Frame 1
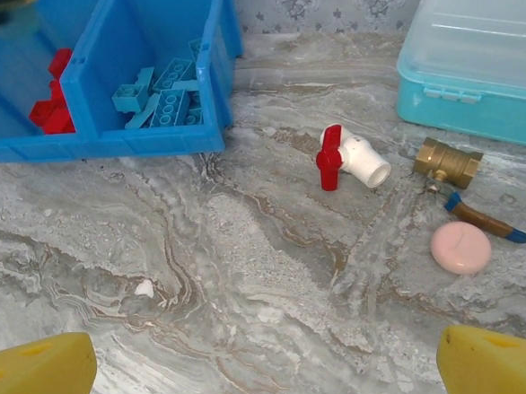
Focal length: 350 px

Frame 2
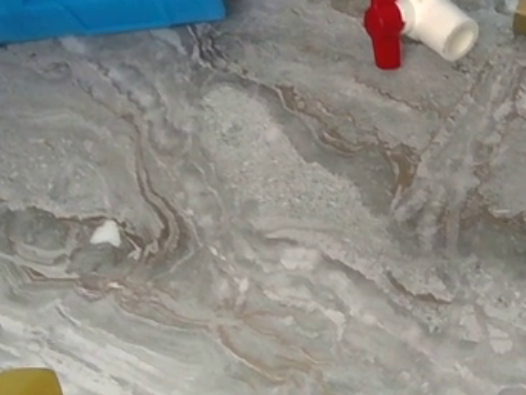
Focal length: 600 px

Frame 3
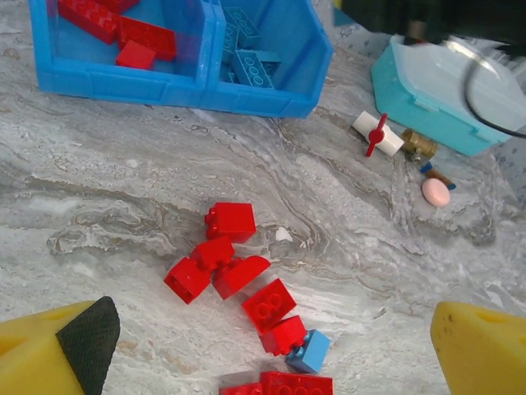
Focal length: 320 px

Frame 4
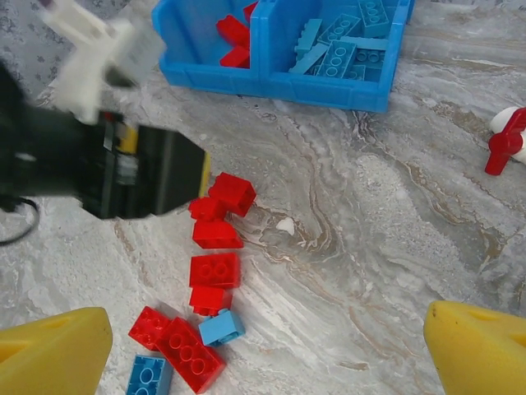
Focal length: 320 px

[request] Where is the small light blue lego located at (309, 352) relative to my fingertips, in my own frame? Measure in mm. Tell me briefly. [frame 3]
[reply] 35 mm to the right, 175 mm down and 130 mm forward from the fingertips.
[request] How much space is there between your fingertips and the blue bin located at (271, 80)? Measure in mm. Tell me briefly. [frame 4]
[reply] approx 345 mm
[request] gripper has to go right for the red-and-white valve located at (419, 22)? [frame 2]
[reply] yes
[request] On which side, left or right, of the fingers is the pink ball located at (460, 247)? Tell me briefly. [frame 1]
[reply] For the pink ball located at (460, 247), it's right.
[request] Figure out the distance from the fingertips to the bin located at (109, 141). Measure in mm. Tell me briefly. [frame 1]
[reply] Around 371 mm to the bin located at (109, 141).
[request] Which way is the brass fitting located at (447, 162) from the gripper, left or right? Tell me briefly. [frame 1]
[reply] My answer: right.
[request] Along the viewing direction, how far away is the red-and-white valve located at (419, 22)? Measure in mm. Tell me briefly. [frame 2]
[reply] I'd say 396 mm.
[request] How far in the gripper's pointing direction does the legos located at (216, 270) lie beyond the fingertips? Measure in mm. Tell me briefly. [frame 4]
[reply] 193 mm more.
